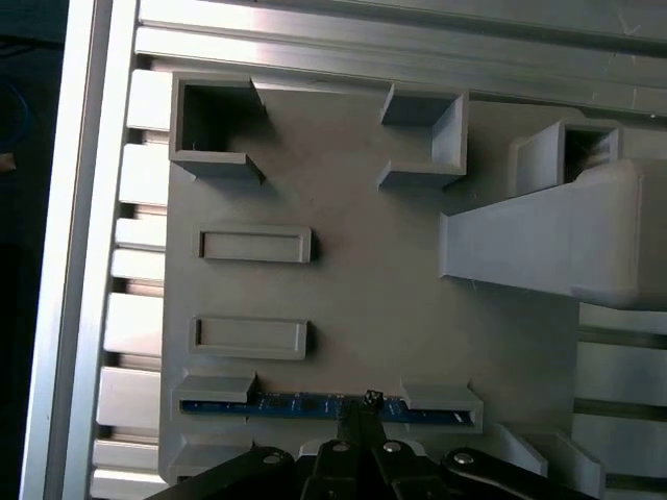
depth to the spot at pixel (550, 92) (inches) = 9
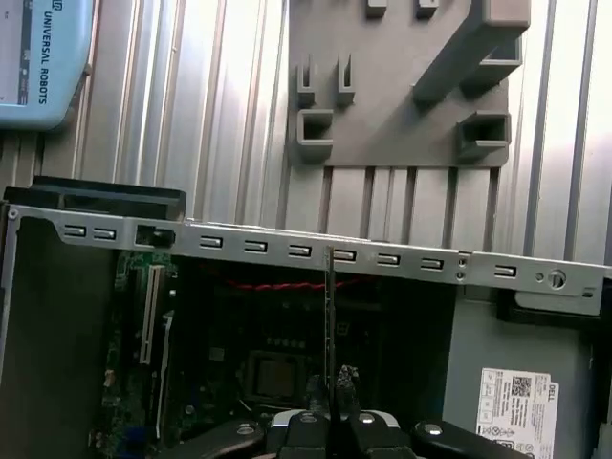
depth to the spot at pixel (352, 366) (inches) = 13
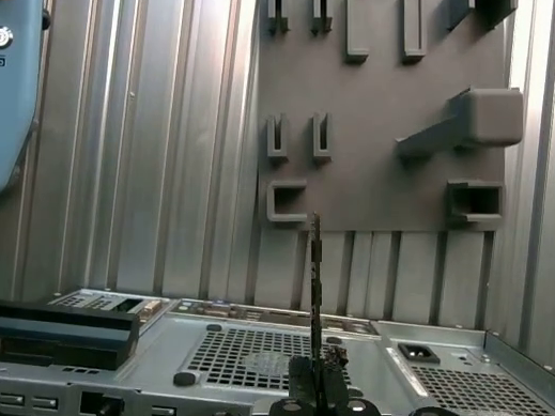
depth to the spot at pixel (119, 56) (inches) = 14
